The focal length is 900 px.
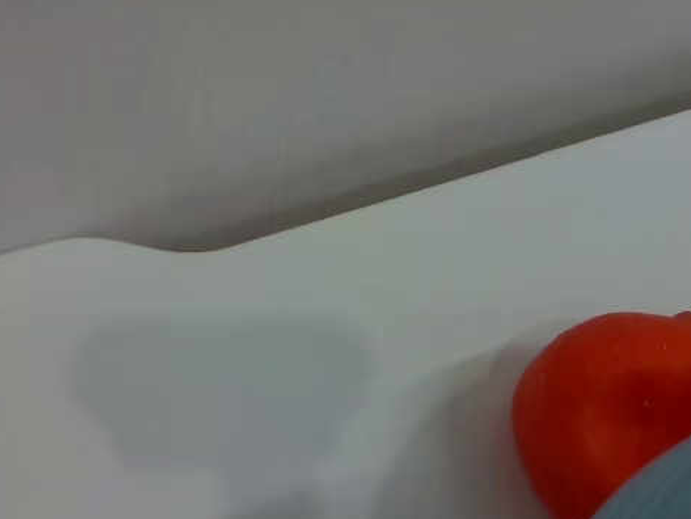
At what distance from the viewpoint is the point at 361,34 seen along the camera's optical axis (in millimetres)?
311

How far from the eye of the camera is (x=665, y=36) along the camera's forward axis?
394 mm

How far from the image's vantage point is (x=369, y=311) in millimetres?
339

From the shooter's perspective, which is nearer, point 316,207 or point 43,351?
point 43,351

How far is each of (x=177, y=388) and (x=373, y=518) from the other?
0.081m

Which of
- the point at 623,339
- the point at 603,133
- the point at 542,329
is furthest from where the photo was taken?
the point at 603,133

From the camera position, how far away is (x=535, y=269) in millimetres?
358

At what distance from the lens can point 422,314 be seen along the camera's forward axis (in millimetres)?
341

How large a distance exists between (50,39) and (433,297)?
167 millimetres

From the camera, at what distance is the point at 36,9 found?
0.248 meters

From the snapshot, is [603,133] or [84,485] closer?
[84,485]

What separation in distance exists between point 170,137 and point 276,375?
93mm

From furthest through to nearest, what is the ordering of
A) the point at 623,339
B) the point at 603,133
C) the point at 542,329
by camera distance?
the point at 603,133 → the point at 542,329 → the point at 623,339

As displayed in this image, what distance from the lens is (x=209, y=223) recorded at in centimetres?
36.9

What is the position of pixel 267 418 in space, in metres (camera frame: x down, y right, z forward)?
(0.056, -0.027, 0.313)

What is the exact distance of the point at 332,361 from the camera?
327mm

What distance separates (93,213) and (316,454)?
0.403ft

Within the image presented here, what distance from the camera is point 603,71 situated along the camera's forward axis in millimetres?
396

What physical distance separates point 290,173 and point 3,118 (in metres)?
0.121

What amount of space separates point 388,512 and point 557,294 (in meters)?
0.111

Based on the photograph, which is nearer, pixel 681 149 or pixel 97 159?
pixel 97 159

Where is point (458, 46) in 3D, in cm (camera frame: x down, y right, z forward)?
(-7.9, 4.2, 34.0)

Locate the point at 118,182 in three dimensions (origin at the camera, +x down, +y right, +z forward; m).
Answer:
(-0.028, -0.083, 0.325)
